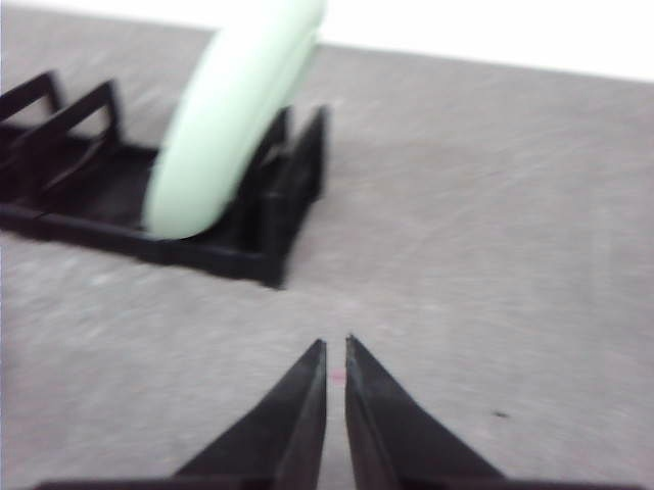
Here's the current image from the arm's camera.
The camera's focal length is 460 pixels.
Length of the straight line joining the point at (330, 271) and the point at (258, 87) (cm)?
14.6 cm
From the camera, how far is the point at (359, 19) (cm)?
63.2 cm
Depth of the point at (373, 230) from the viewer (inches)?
14.1 in
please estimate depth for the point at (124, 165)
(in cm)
39.1 cm
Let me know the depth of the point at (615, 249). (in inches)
13.9 in
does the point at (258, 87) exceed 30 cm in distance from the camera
No
